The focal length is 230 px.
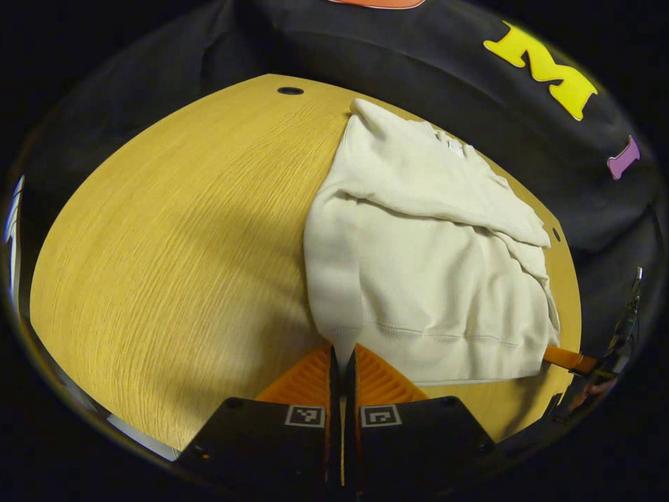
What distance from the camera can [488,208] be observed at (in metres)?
0.271

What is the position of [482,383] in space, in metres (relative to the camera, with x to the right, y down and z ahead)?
(0.154, 0.157, 0.155)

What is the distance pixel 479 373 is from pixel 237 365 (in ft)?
0.708

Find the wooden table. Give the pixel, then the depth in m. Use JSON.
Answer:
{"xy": [180, 244], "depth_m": 0.154}

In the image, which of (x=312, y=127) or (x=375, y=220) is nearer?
(x=375, y=220)

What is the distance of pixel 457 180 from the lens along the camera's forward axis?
0.269 m

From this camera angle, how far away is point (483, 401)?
0.147m

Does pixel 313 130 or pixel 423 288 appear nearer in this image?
pixel 423 288

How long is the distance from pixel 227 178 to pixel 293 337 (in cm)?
17.8

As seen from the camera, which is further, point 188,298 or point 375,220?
point 375,220

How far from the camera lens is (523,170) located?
433 mm

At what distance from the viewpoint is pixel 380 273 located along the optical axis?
0.177 metres

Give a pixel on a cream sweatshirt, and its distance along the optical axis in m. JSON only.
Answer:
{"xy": [431, 257], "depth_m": 0.204}

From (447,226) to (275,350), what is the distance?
0.731 ft

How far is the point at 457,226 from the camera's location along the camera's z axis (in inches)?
9.17

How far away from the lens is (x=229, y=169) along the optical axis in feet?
0.660

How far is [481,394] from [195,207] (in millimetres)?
360

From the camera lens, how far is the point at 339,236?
18.3 centimetres

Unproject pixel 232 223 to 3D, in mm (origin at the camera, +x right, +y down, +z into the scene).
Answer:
(-88, -27, 176)
